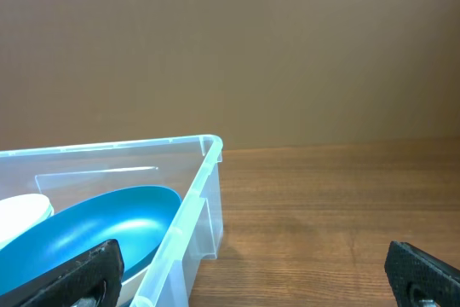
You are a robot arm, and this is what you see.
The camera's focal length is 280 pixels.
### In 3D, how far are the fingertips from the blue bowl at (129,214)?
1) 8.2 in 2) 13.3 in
2)

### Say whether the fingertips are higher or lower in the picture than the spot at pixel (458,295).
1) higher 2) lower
1)

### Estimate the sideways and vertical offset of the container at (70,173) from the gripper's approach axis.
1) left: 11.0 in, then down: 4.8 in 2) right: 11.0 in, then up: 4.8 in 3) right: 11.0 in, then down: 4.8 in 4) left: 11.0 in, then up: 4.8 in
1)

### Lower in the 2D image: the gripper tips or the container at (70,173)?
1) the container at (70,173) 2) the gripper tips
2)

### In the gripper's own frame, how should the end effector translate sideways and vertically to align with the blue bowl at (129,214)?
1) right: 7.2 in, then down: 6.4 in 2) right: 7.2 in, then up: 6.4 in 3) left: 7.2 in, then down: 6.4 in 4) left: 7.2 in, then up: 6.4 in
3)

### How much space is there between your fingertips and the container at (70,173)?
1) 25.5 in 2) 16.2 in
2)

